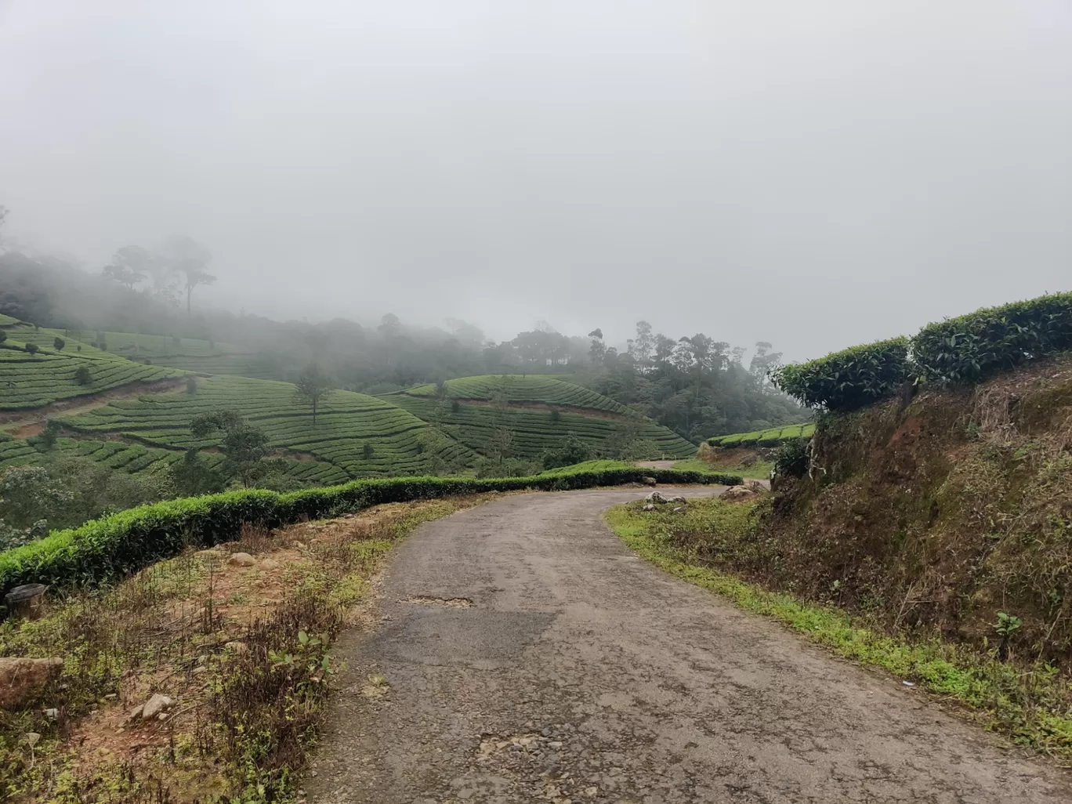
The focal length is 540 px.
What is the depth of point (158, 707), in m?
4.152
